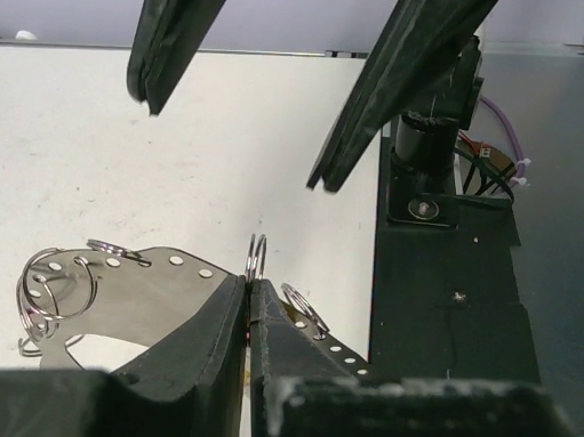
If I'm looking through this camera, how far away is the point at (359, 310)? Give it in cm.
The camera is 44.1 cm from the point at (359, 310).
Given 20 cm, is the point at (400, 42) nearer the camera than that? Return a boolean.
true
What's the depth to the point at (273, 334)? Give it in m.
I'd estimate 0.096 m.
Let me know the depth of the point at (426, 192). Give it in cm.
Close to 53.1 cm.
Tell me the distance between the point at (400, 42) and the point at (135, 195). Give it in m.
Close to 0.480 m.
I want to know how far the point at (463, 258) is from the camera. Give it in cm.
About 47.6 cm from the camera.
